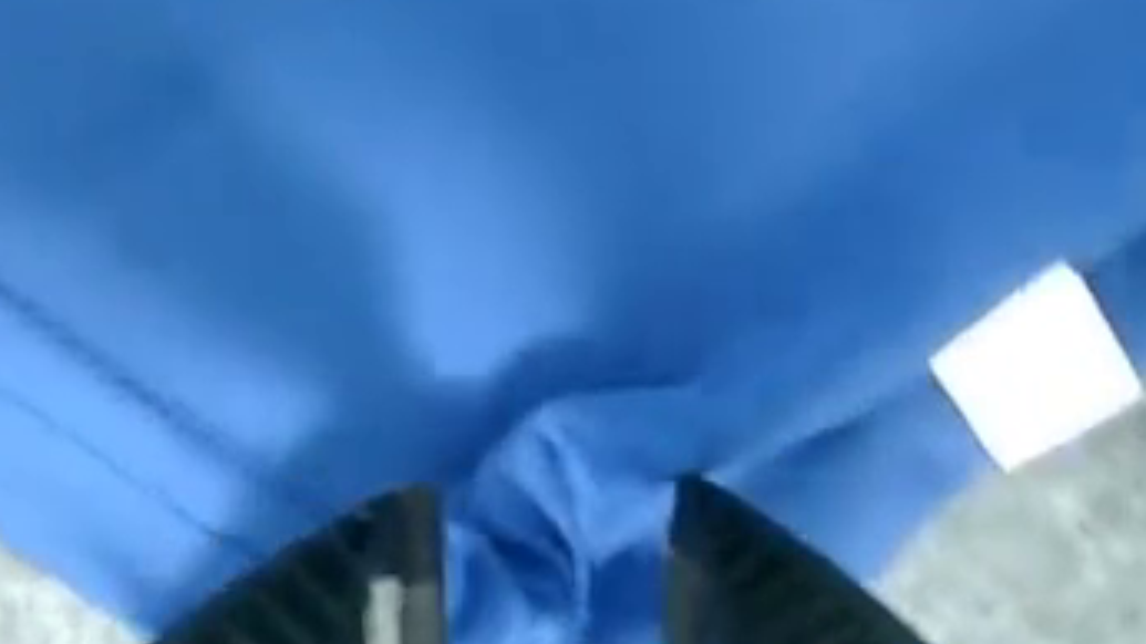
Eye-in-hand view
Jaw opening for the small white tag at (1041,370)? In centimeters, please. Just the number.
1.4
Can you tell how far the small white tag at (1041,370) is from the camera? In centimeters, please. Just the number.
13.2
